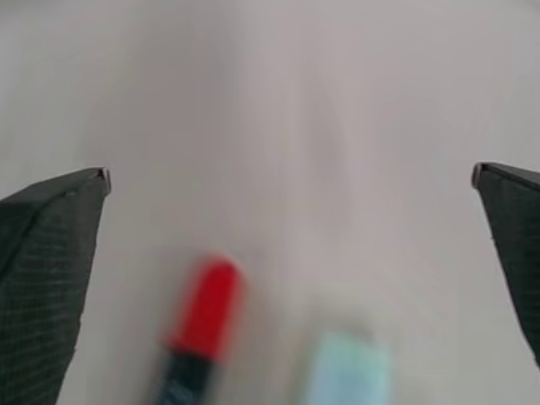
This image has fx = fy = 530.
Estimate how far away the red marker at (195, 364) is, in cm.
16.9
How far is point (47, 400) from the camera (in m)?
0.075
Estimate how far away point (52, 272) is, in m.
0.076
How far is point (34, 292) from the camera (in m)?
0.070
